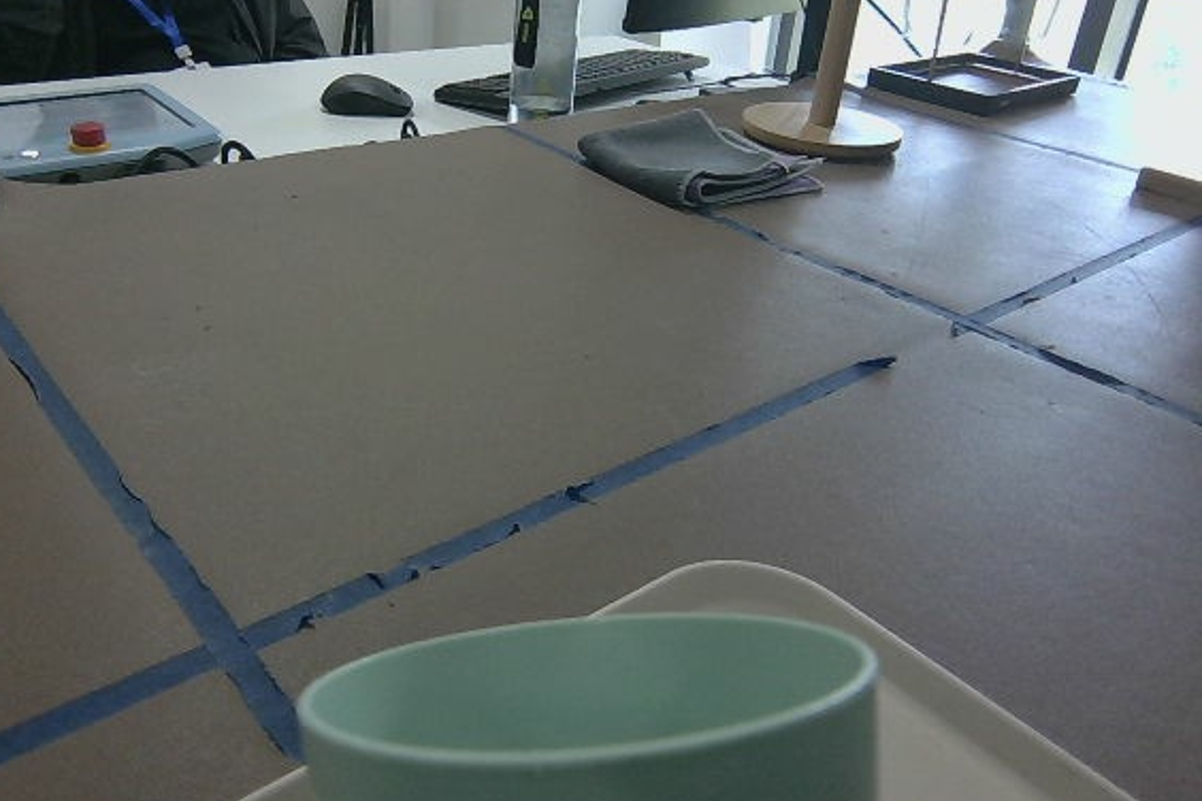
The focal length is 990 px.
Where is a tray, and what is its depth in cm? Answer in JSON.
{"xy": [981, 84], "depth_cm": 100.5}
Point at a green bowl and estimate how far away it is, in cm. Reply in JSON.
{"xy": [499, 763], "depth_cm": 12.3}
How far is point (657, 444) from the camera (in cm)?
38.4
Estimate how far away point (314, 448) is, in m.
0.366
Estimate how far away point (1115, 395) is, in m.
0.443
